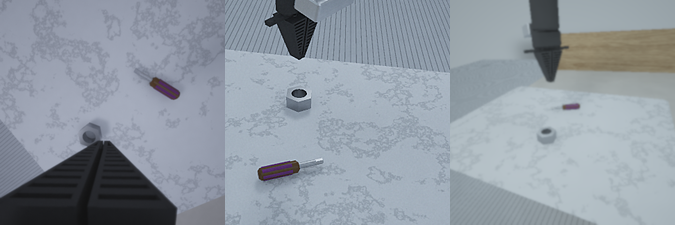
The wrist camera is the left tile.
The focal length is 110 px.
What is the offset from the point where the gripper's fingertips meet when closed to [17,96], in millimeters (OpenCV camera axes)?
(-177, -64, 118)

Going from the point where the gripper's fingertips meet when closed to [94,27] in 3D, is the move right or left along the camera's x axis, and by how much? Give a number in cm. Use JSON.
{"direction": "left", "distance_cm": 2.3}

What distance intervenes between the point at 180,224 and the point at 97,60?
401 mm

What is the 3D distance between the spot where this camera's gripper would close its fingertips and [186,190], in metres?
0.255

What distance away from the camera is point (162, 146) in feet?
0.723

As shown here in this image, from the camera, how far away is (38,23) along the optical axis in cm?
18.7

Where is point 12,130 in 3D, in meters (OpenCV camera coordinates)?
(-0.209, 0.037, 0.232)

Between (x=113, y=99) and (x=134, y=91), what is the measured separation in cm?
3.9

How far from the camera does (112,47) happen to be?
188mm

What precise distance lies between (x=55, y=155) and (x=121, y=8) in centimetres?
29.7

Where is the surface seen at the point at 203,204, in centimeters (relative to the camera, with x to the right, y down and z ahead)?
(19.8, 20.1, 24.3)

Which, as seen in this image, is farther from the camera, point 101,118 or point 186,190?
point 186,190

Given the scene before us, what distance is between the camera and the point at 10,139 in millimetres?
1094

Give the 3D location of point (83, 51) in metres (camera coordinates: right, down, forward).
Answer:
(-0.050, -0.105, 0.192)

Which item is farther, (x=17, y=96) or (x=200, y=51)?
(x=17, y=96)

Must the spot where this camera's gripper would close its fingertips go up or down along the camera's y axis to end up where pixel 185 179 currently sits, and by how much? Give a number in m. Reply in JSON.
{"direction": "down", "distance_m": 0.106}

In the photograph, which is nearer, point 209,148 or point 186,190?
point 209,148

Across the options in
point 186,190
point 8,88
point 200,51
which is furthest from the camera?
point 186,190

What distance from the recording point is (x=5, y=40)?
195mm

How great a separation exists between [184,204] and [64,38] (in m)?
0.412

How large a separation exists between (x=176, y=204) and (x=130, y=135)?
192mm

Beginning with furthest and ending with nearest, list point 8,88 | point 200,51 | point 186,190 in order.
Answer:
1. point 186,190
2. point 8,88
3. point 200,51

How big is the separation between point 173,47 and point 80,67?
0.523ft

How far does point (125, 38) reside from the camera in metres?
0.184

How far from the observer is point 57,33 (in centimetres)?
18.9

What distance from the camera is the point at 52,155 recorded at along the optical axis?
0.238m

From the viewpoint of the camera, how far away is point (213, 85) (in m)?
0.192
